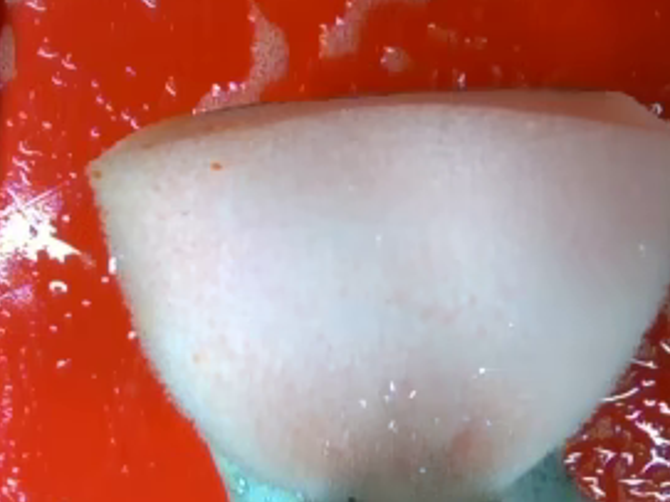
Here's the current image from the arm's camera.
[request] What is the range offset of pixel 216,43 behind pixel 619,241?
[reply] 4.0 cm
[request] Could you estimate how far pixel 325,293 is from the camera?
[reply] 8.1 cm
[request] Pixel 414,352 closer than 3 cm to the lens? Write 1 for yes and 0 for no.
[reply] 0
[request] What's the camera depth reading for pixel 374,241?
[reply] 8.1 cm
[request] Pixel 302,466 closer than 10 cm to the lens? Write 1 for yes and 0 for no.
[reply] 1
